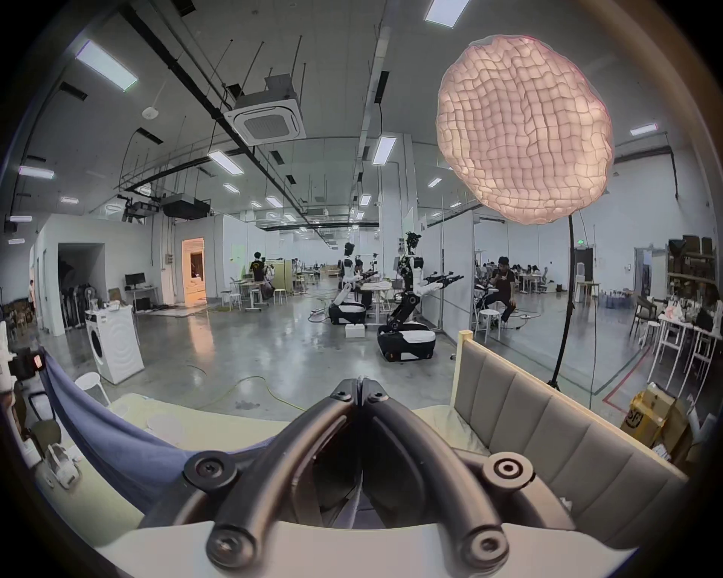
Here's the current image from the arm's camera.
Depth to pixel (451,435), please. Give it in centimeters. 69.8 cm
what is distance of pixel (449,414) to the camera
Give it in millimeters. 828 mm
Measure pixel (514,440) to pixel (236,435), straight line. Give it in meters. 1.026 m
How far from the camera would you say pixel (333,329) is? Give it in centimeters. 365.1 cm
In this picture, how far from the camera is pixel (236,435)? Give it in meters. 0.646 m
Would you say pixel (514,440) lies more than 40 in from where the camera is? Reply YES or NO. NO
